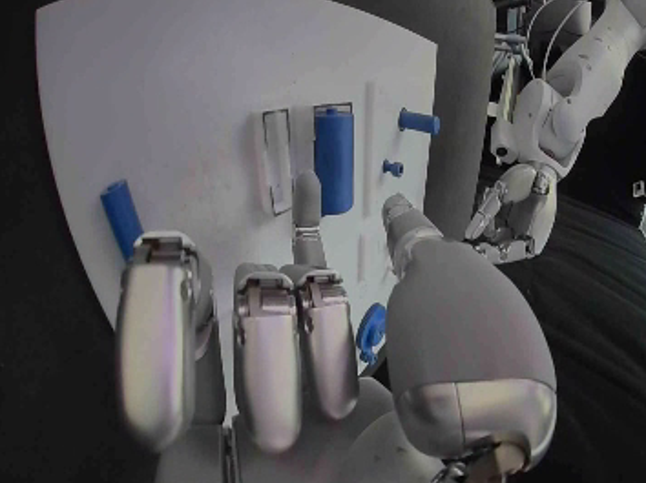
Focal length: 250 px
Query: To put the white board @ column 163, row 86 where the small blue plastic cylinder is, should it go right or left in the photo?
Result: Right
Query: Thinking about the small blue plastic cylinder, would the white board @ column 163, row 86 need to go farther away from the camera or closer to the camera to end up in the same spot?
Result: Farther
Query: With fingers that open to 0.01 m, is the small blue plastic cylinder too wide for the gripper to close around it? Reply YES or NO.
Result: YES
